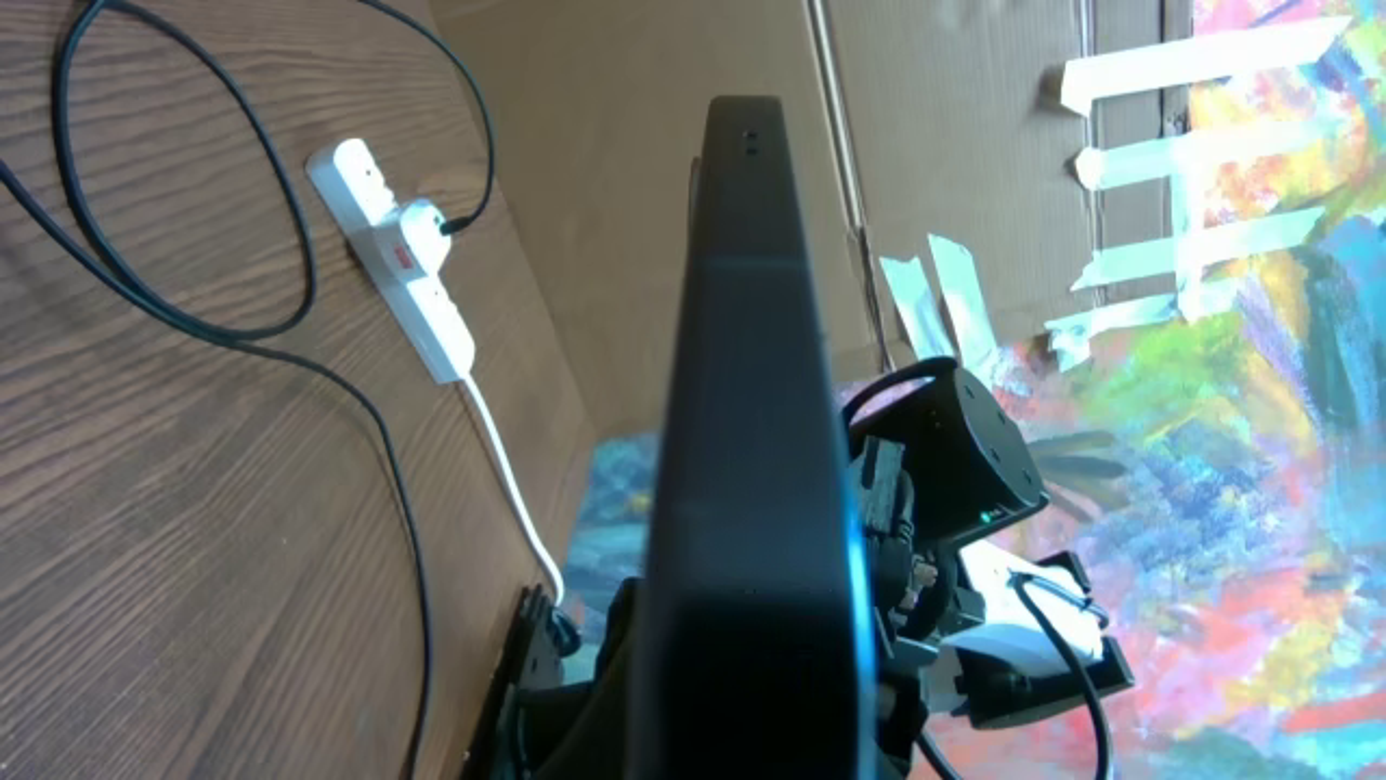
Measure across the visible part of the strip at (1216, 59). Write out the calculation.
Physical size: about 33.9 cm
Edge pixels: (1060, 91), (1336, 36)
Apparent size = sqrt((1336 - 1060)^2 + (91 - 36)^2) = 281 px
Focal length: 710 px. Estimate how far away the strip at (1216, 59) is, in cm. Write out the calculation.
Depth = focal length * physical size / apparent size = 710 * 33.9 / 281 = 85.7 cm
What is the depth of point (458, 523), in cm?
57.9
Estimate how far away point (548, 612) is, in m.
0.658
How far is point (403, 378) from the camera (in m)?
0.553
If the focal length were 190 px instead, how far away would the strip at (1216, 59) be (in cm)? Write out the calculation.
Depth = focal length * physical size / apparent size = 190 * 33.9 / 281 = 22.9 cm
